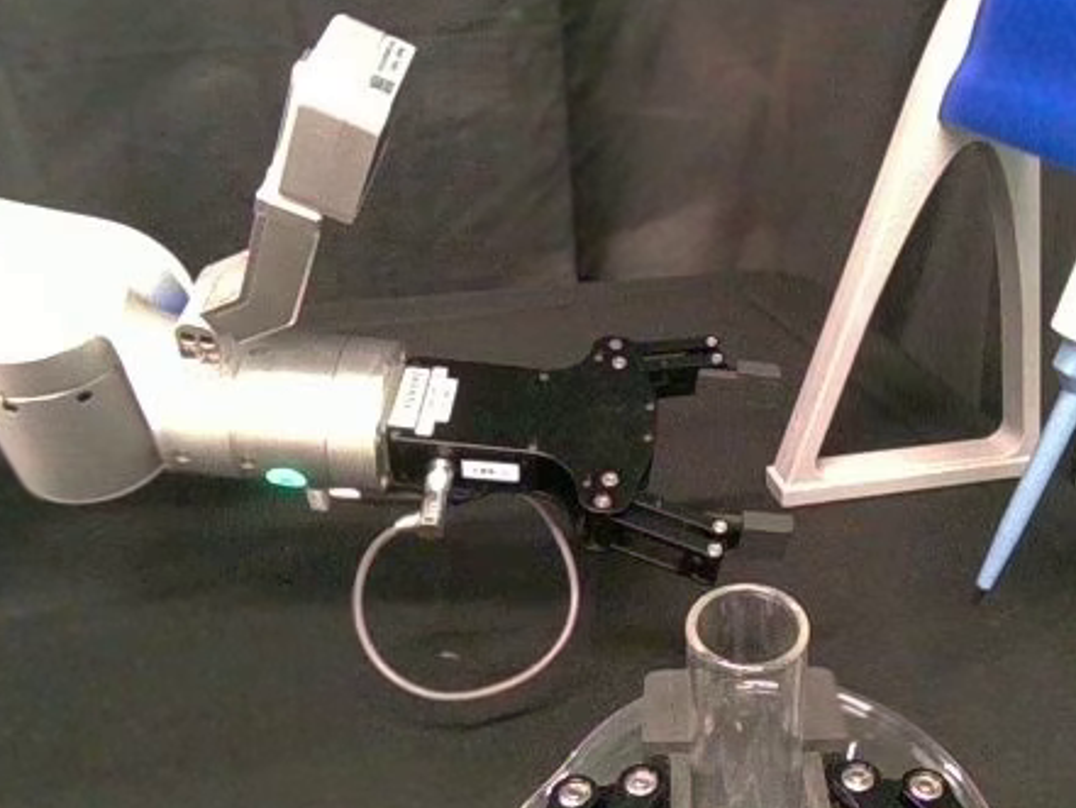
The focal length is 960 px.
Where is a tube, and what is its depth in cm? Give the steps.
Pixel: (747, 633)
Opposite edges: (694, 739), (801, 739)
Size in pixels = 801 - 694 = 107 px
Physical size ≈ 1.6 cm
Depth = focal length * physical size / size in pixels = 960 * 1.6 / 107 = 14.4 cm
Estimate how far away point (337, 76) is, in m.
0.249
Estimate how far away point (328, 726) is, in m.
0.370
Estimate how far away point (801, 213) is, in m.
0.839
